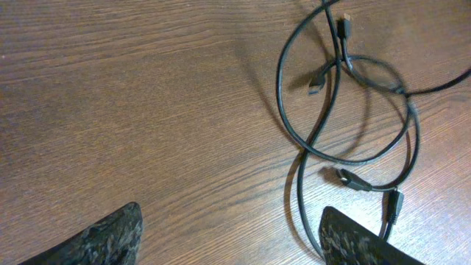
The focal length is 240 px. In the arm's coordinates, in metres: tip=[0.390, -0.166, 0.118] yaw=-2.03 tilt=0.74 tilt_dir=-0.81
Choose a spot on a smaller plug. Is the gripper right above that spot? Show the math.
Smaller plug: pixel (350, 179)
Where the gripper would land: (190, 200)
Error right in the image ≈ 0.176 m
Error up in the image ≈ 0.022 m
Image right, in the arm's axes = (cos(yaw), sin(yaw)) = (cos(-2.03), sin(-2.03)) = (-0.443, -0.896)
Image up, in the arm's axes = (-sin(yaw), cos(yaw)) = (0.896, -0.443)
Move = error right × image right + error up × image up = 0.176 × (-0.443, -0.896) + 0.022 × (0.896, -0.443) = (-0.058, -0.167) m
New position = tip + move = (0.390, -0.166) + (-0.058, -0.167) = (0.332, -0.333) m
Length of the move = √((-0.058)² + (-0.167)²) = 0.177 m
Lined up (within 0.02 m)? 0.177 ≥ 0.02, so no
